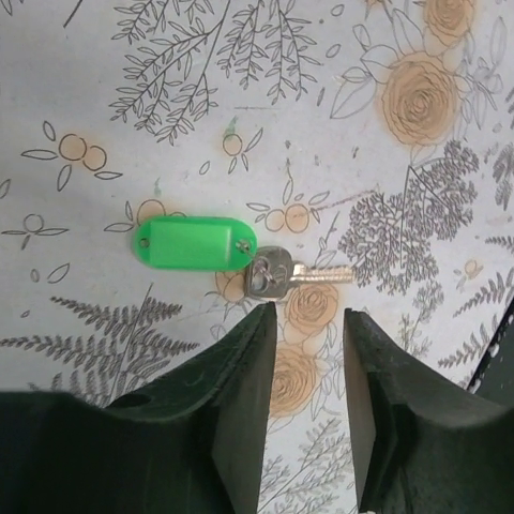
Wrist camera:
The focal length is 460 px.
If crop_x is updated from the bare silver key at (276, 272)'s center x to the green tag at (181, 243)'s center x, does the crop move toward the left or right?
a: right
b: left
b
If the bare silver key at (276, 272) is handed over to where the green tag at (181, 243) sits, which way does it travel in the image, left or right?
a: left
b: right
a
